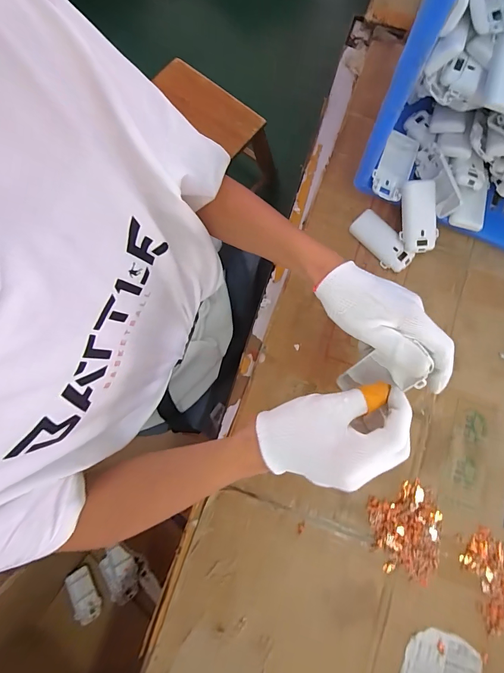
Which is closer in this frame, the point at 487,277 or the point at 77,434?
the point at 77,434

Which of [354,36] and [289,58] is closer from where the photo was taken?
[354,36]

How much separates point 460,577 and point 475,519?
0.062m

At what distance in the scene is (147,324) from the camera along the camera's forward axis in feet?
1.206

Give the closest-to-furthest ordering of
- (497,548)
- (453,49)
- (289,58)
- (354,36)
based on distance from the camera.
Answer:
(453,49) → (497,548) → (354,36) → (289,58)

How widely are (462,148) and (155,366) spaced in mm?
452

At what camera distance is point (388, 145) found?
41.1 centimetres

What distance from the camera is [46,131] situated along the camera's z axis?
0.720ft

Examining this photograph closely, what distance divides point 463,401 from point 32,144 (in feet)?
1.632

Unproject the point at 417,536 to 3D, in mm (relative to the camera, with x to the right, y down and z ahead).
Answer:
(200, 220, 431)

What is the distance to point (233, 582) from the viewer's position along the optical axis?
46.6 centimetres

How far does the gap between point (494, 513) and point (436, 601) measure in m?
0.115

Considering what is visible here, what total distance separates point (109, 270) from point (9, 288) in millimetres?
70

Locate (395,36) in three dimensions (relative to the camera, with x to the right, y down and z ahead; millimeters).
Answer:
(229, -485, 438)

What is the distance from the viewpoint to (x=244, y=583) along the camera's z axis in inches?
18.27

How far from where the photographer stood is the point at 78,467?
39.1 centimetres

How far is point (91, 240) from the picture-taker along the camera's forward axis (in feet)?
0.888

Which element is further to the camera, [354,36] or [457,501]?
[354,36]

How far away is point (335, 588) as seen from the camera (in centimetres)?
44.5

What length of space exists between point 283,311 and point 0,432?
0.995 ft

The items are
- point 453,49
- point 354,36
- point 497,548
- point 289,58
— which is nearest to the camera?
point 453,49

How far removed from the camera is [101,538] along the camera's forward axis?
421mm

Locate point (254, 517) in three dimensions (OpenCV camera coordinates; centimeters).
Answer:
(1.4, 19.7, 46.7)
